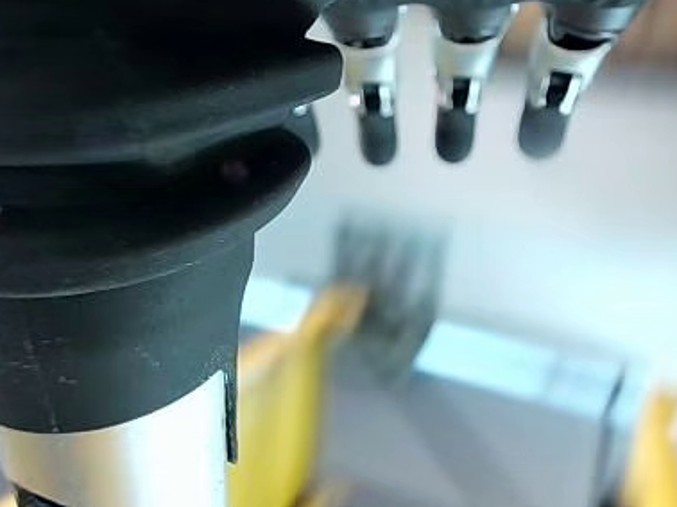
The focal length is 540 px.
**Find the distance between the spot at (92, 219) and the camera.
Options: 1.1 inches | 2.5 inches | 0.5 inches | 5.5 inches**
2.5 inches

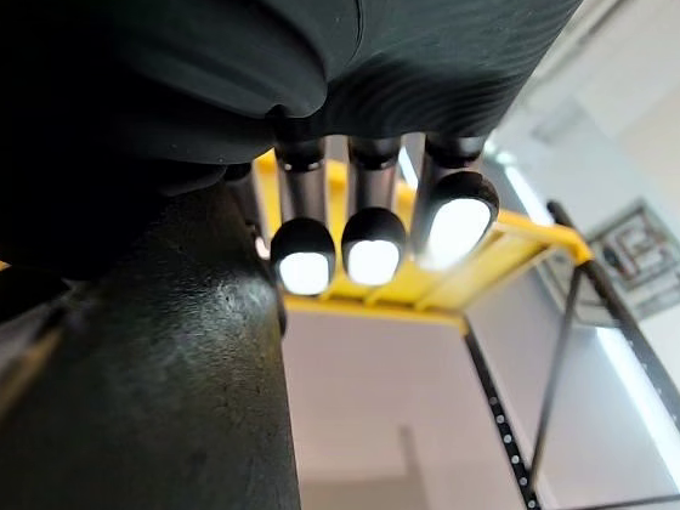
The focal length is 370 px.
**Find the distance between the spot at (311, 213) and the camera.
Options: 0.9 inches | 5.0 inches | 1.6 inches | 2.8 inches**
5.0 inches

